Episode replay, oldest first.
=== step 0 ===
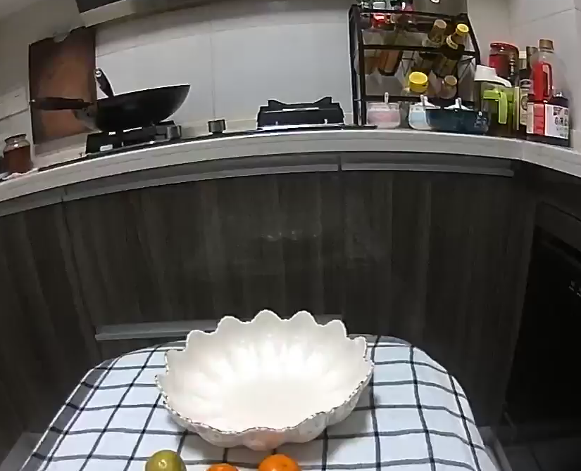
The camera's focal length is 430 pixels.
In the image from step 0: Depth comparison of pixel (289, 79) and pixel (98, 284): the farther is pixel (289, 79).
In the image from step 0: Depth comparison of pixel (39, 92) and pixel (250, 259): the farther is pixel (39, 92).
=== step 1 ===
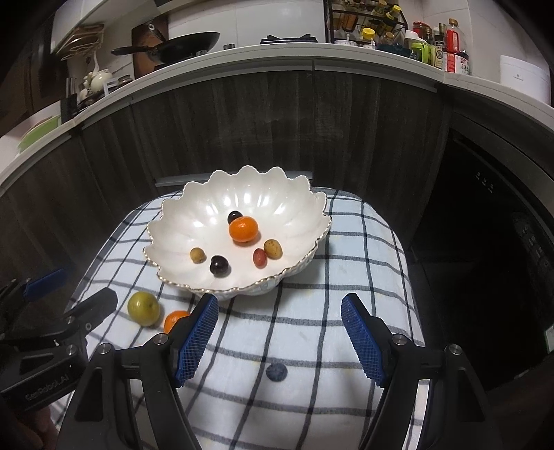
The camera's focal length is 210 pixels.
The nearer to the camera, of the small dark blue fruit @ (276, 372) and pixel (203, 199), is the small dark blue fruit @ (276, 372).
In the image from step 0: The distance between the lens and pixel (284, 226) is 0.866 metres.
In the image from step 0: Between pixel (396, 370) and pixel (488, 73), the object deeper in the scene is pixel (488, 73).
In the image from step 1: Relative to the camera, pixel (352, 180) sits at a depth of 0.624 metres.
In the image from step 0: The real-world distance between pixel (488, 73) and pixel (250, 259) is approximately 0.791 metres.
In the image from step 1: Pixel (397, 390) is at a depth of 0.047 metres.
